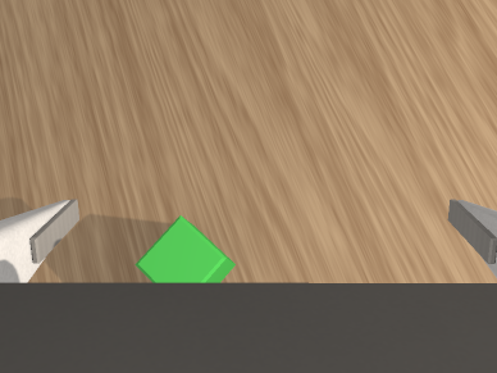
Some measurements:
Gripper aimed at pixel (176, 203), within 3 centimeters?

no

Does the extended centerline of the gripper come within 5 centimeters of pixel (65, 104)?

no

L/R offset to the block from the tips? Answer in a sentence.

My estimate is 3.3 centimeters to the left.

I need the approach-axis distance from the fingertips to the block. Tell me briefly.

Looks like 5.6 centimeters.

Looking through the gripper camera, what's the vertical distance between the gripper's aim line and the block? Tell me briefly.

4.4 centimeters down in the tool frame.

